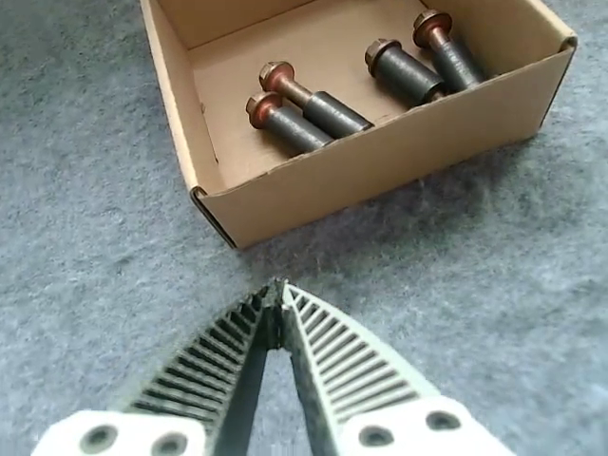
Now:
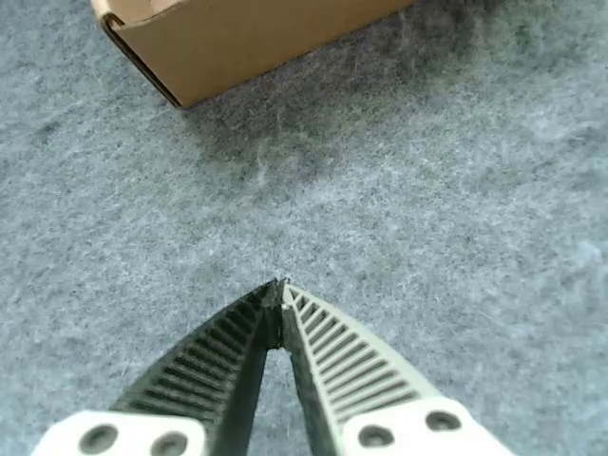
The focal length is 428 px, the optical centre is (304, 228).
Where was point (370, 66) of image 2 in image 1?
[396, 222]
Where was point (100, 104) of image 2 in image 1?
[169, 243]
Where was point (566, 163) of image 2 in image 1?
[573, 311]
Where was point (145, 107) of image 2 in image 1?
[207, 247]
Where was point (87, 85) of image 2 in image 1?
[160, 228]
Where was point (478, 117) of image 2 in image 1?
[491, 267]
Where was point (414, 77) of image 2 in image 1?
[434, 232]
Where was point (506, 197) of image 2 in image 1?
[521, 339]
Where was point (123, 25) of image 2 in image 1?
[206, 195]
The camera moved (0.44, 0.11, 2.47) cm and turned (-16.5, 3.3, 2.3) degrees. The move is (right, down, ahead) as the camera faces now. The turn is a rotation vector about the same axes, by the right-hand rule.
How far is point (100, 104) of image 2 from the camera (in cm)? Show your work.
In image 1: (169, 243)
Lens distortion: small
Without the rotation = (169, 243) rotated by (16.5, -3.3, -2.3) degrees = (135, 123)
Shift in x = 135 − 100 = 35 px
Pixels from centre = 135 − 304 = -169 px
Depth = (focal length × move right − pixels from centre × move ahead) ÷ shift = (428 × 0.44 − (-169) × 2.47) ÷ 35 = (188.32 − (-417.43)) ÷ 35 = 605.75 ÷ 35 = 17.3 cm
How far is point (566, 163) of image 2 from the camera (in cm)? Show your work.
In image 1: (573, 311)
Lens distortion: small
Without the rotation = (573, 311) rotated by (16.5, -3.3, -2.3) degrees = (538, 176)
Shift in x = 538 − 566 = -28 px
Pixels from centre = 538 − 304 = 234 px
Depth = (focal length × move right − pixels from centre × move ahead) ÷ shift = (428 × 0.44 − 234 × 2.47) ÷ (-28) = (188.32 − 577.98) ÷ (-28) = -389.66 ÷ (-28) = 13.9 cm
